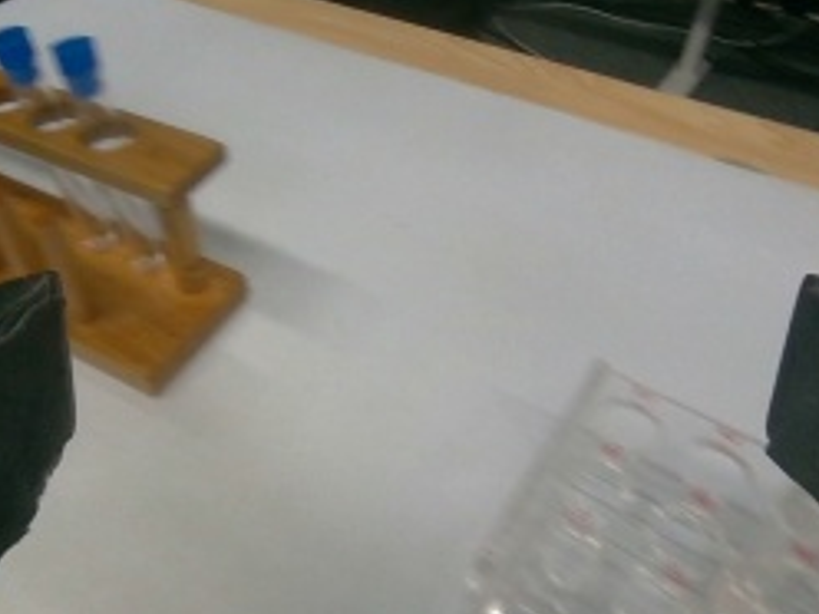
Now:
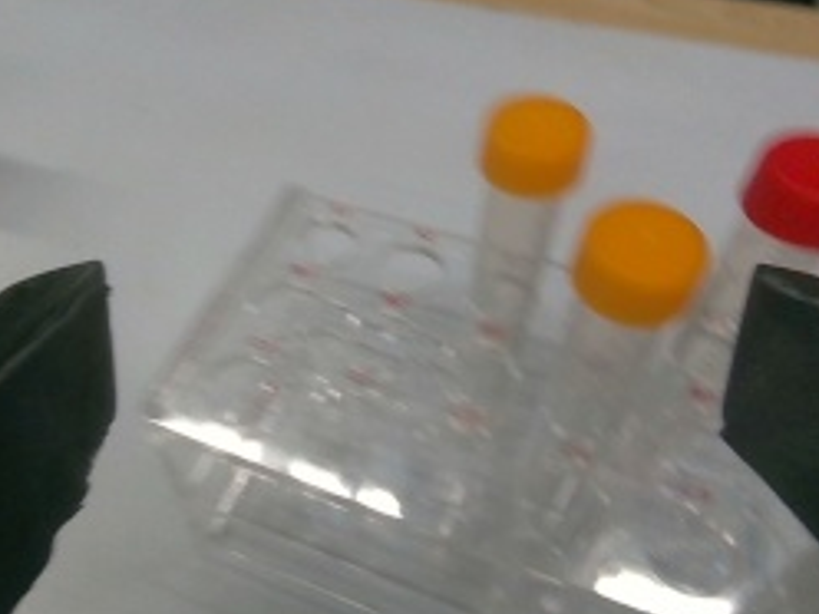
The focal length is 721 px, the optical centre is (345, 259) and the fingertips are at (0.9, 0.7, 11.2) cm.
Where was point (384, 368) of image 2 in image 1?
[695, 567]
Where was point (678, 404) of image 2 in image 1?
out of view
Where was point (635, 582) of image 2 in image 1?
out of view
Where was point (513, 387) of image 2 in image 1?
out of view
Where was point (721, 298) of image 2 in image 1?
out of view
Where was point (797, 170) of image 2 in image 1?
out of view
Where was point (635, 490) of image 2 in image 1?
out of view
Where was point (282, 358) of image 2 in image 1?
[596, 538]
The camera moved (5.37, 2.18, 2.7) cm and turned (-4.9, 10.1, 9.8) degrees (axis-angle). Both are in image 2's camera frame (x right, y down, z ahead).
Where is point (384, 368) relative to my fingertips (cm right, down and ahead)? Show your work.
Match in image 1: (695, 567)
Lens distortion: small
Without the rotation = (695, 567) rotated by (4.9, -10.1, -9.8) degrees = (579, 431)
Parallax in x = 579 - 384 = 195 px
Pixels from centre = 579 - 345 = 234 px
Depth = (focal length * move right - pixels from centre * move ahead) / parallax = (721 * 5.37 - 234 * 2.7) / 195 = (3871.77 - 631.8) / 195 = 3239.97 / 195 = 16.6 cm
Right of the camera = (x - centre x) * depth / focal length = (384 - 345) * 16.6 / 721 = 0.9 cm
Down from the camera = (y - centre y) * depth / focal length = (368 - 259) * 16.6 / 721 = 2.5 cm
From the fingertips = (right, down, depth) - fingertips = (0.9, 2.5, 16.6) - (0.9, 0.7, 11.2) = (0.0, 1.8, 5.4) cm
Between the fingers? no
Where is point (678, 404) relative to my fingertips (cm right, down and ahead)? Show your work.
Match in image 1: out of view, so can't triangulate
Depth by eye ≈ 15.5 cm
Right of the camera = (x - centre x) * depth / focal length = (678 - 345) * 15.5 / 721 = 7.2 cm
Down from the camera = (y - centre y) * depth / focal length = (404 - 259) * 15.5 / 721 = 3.1 cm
From the fingertips = (right, down, depth) - fingertips = (7.2, 3.1, 15.5) - (0.9, 0.7, 11.2) = (6.3, 2.4, 4.3) cm
Between the fingers? no
